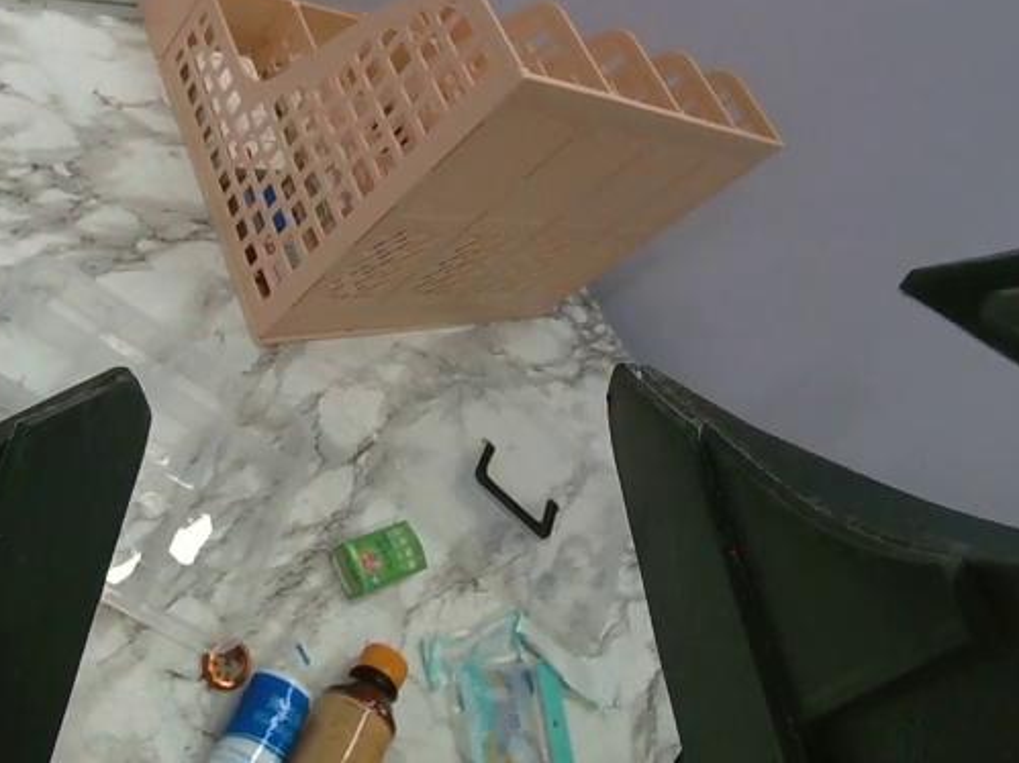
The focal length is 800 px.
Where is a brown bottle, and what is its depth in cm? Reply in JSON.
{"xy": [350, 727], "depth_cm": 40.5}
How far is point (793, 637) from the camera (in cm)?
8.0
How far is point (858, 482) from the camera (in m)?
0.090
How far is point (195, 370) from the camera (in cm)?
50.9
